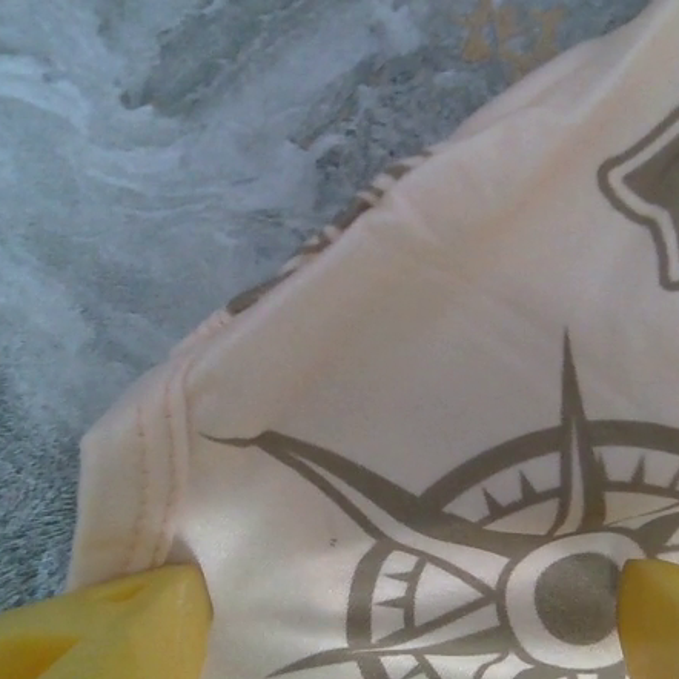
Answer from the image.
For alignment with the spiky compass star, the direction of travel is right.
